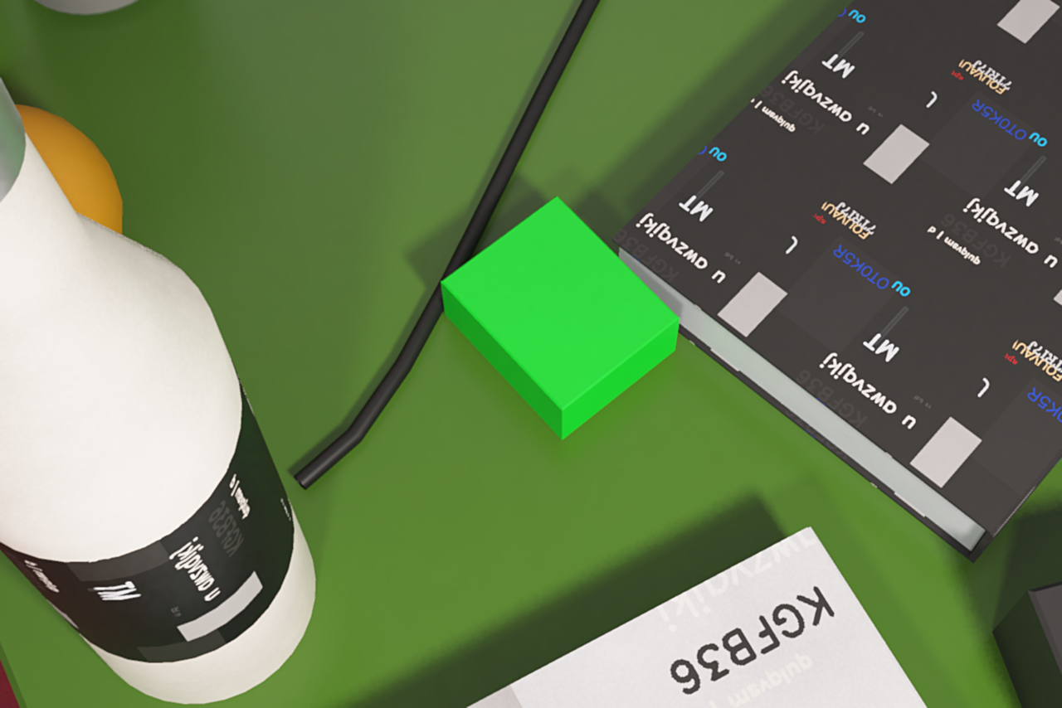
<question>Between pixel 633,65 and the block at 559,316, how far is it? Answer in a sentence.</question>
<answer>The block at 559,316 and pixel 633,65 are 10.2 cm apart.</answer>
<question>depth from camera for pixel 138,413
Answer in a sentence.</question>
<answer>Along the camera's viewing axis, pixel 138,413 is 29.3 cm out.</answer>
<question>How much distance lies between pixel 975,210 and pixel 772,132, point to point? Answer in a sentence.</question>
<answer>The straight-line distance between pixel 975,210 and pixel 772,132 is 6.0 cm.</answer>
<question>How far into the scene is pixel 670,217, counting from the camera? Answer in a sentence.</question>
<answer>Relative to the camera, pixel 670,217 sits at a depth of 45.8 cm.</answer>
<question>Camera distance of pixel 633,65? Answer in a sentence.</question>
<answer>The camera sees pixel 633,65 at a depth of 50.8 cm.</answer>
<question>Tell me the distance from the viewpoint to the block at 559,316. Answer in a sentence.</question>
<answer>The block at 559,316 is at a depth of 44.8 cm.</answer>
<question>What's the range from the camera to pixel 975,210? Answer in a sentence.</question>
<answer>The distance from the camera to pixel 975,210 is 45.8 cm.</answer>
